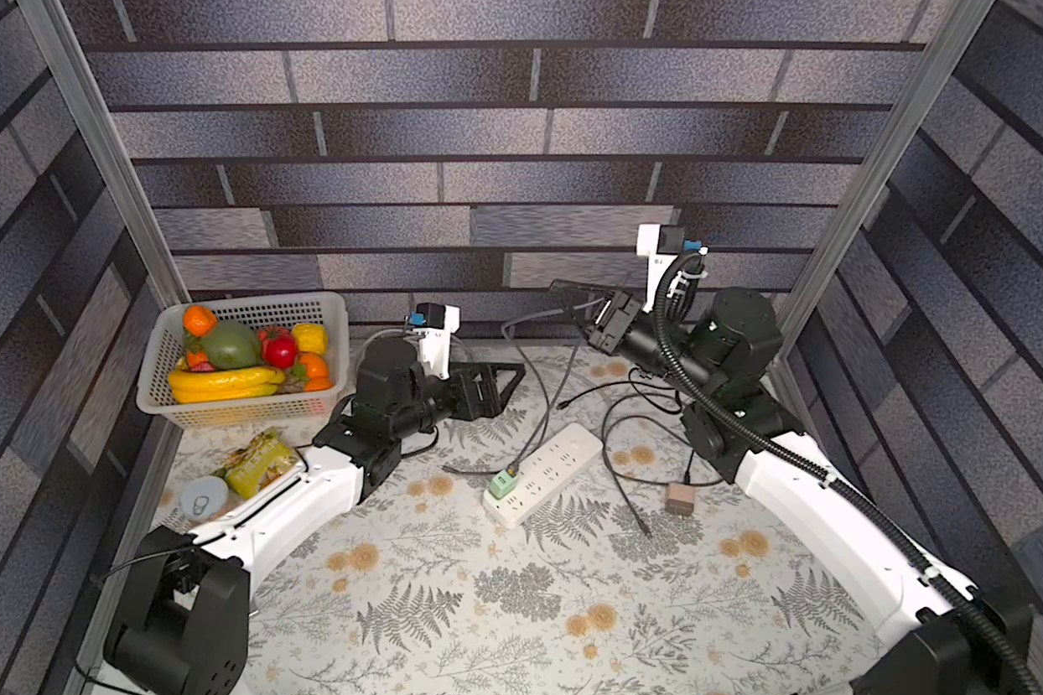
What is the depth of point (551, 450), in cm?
103.8
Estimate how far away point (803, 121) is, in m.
0.934
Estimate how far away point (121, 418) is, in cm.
100.6
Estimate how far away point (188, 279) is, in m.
1.152
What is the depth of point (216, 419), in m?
1.066
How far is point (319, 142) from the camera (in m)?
0.955
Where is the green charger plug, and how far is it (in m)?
(500, 484), 0.941 m
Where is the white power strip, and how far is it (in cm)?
(577, 444), 105.5 cm
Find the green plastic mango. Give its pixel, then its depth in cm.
(230, 344), 109.7 cm
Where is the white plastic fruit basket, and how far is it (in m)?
(216, 360), 1.076 m
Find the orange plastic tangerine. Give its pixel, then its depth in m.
(199, 320), 1.109 m
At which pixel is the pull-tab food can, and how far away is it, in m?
(203, 498), 0.940 m
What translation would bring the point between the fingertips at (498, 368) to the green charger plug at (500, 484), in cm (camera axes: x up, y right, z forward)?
-17.4, 1.2, 12.3
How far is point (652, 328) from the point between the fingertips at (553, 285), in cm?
12.0
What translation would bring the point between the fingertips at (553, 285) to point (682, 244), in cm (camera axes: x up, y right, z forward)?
3.0, 12.1, -5.9
